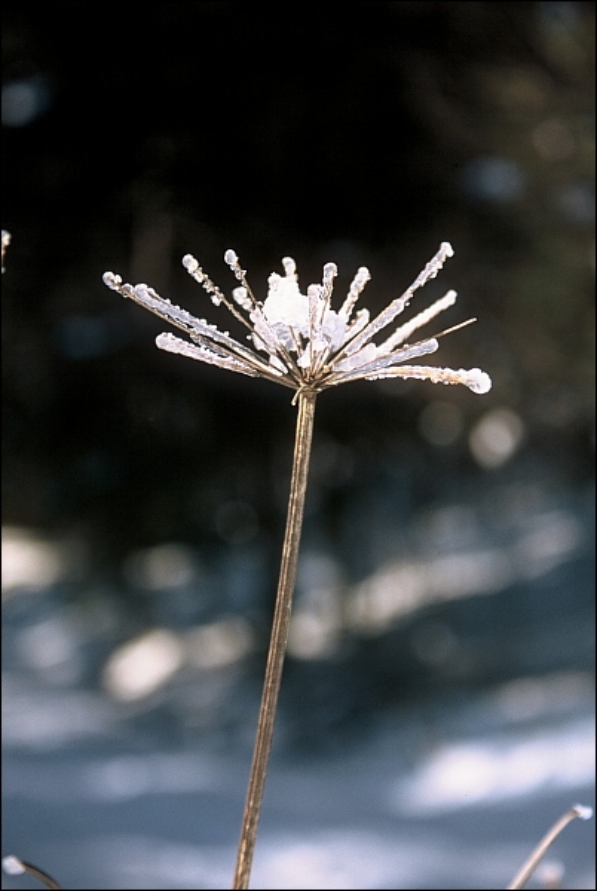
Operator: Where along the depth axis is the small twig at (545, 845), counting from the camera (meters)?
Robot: 0.297
